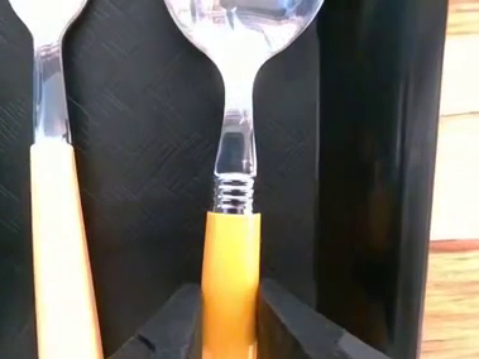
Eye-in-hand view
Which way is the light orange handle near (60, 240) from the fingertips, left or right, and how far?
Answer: 1.7 inches to the left or so.
